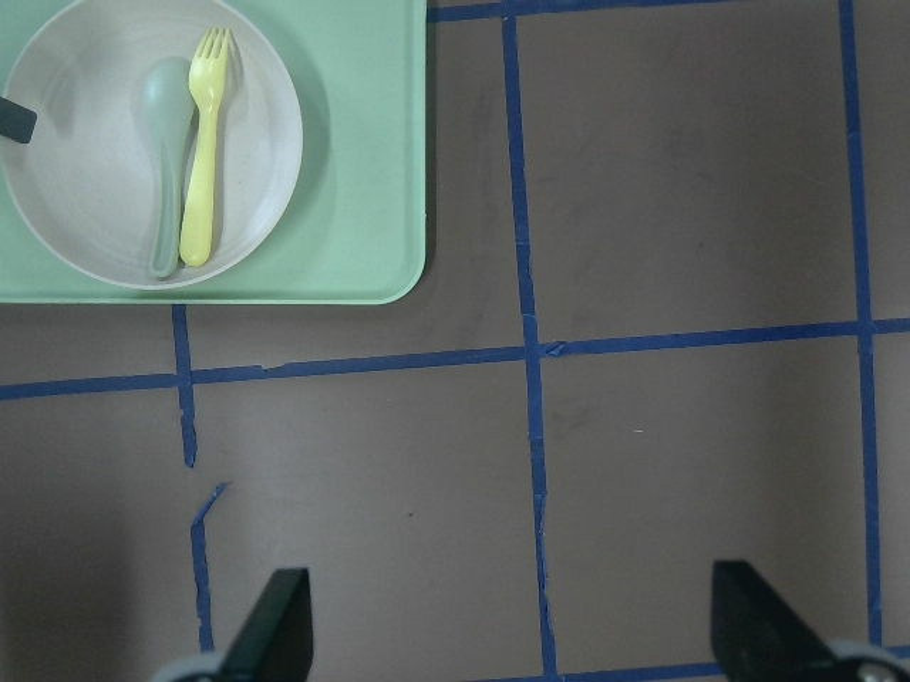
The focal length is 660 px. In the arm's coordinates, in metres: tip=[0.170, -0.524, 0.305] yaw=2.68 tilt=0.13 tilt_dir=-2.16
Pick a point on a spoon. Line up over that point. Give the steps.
Spoon: at (168, 107)
Going straight down, the gripper lands at: (472, 434)
Gap right in the picture ≈ -0.203 m
Gap up in the picture ≈ 0.231 m
Picture right, in the arm's axes = (cos(yaw), sin(yaw)) = (cos(2.68), sin(2.68)) = (-0.895, 0.445)
Picture up, in the arm's axes = (-sin(yaw), cos(yaw)) = (-0.445, -0.895)
Move = gap right * picture right + gap up * picture up = -0.203 * (-0.895, 0.445) + 0.231 * (-0.445, -0.895) = (0.079, -0.297) m
Goal = tip + move = (0.170, -0.524) + (0.079, -0.297) = (0.249, -0.821) m
Distance to move = sqrt(0.079^2 + (-0.297)^2) = 0.307 m
Lined up before the move (within 0.02 m)? 0.307 >= 0.02, so no
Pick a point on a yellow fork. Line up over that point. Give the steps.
Yellow fork: at (209, 60)
Going straight down, the gripper lands at: (472, 434)
Gap right in the picture ≈ -0.170 m
Gap up in the picture ≈ 0.256 m
Picture right, in the arm's axes = (cos(yaw), sin(yaw)) = (cos(2.68), sin(2.68)) = (-0.895, 0.445)
Picture up, in the arm's axes = (-sin(yaw), cos(yaw)) = (-0.445, -0.895)
Move = gap right * picture right + gap up * picture up = -0.170 * (-0.895, 0.445) + 0.256 * (-0.445, -0.895) = (0.038, -0.305) m
Goal = tip + move = (0.170, -0.524) + (0.038, -0.305) = (0.208, -0.829) m
Distance to move = sqrt(0.038^2 + (-0.305)^2) = 0.307 m
Lined up before the move (within 0.02 m)? 0.307 >= 0.02, so no
